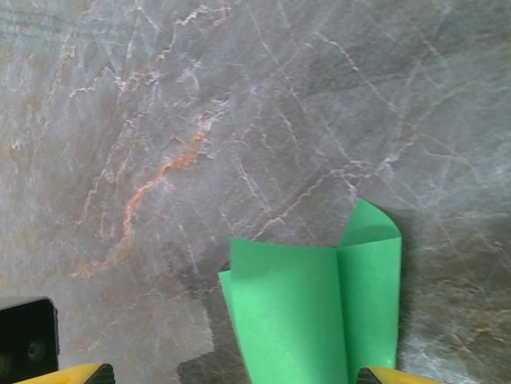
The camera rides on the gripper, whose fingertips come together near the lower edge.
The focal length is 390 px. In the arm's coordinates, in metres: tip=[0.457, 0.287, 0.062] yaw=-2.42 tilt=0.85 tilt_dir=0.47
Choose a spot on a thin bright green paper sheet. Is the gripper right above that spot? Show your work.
Thin bright green paper sheet: pixel (315, 310)
Spot straight below the gripper: (289, 350)
Offset right in the picture ≈ 0.004 m
Offset up in the picture ≈ 0.012 m
Picture right, in the arm's axes = (cos(yaw), sin(yaw)) = (cos(-2.42), sin(-2.42)) = (-0.751, -0.661)
Picture up, in the arm's axes = (-sin(yaw), cos(yaw)) = (0.661, -0.751)
Move = offset right × picture right + offset up × picture up = 0.004 × (-0.751, -0.661) + 0.012 × (0.661, -0.751) = (0.005, -0.012) m
Goal = tip + move = (0.457, 0.287) + (0.005, -0.012) = (0.462, 0.275) m
Distance to move = √(0.005² + (-0.012)²) = 0.013 m
Lined up (within 0.02 m)? 0.013 < 0.02, so yes
